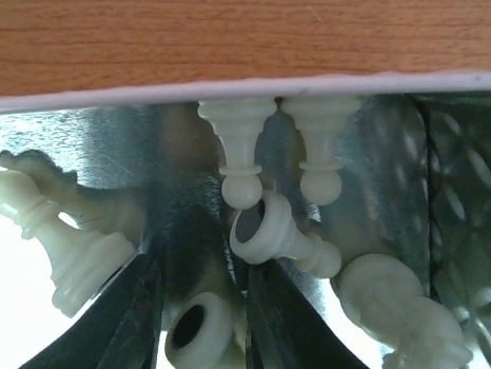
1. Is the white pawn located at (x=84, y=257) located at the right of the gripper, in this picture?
No
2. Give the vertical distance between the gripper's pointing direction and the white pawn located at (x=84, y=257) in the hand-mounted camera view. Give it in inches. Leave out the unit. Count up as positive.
+0.4
